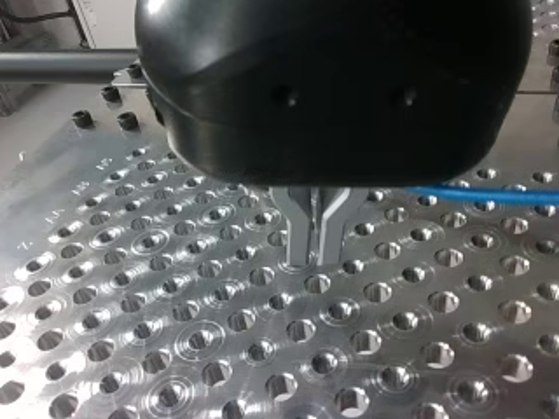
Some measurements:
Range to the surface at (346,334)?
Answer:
The distance between the lens and the surface at (346,334) is 16.0 cm.
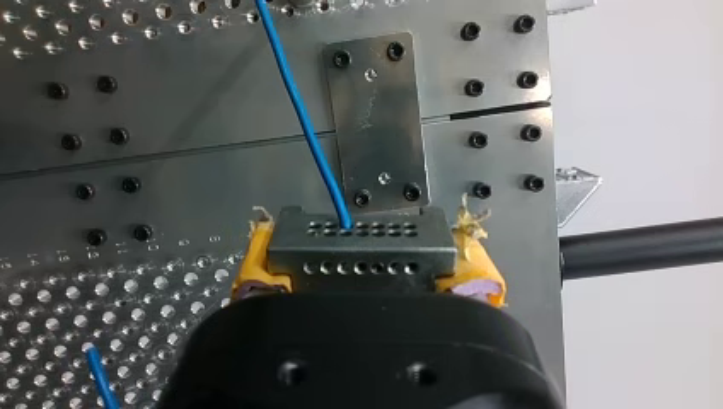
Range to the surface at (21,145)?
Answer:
The distance between the lens and the surface at (21,145) is 31.6 cm.
